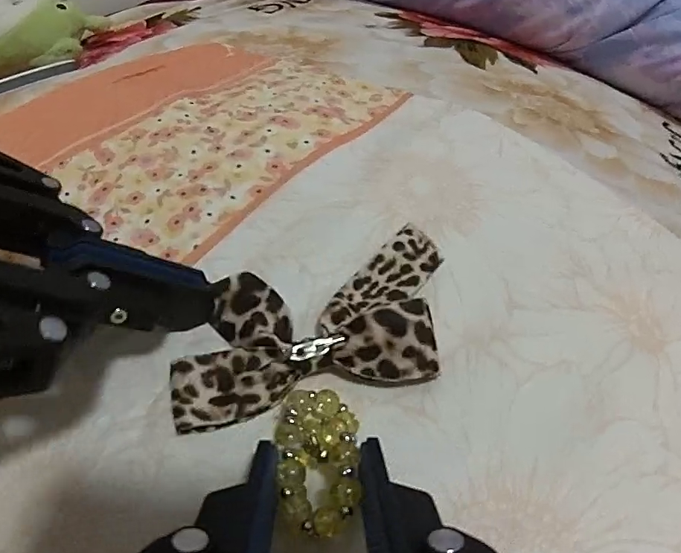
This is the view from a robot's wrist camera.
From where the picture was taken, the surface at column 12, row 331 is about 3.1 inches away.
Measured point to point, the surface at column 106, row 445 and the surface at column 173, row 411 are 0.9 inches apart.
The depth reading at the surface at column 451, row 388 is 5.3 inches.
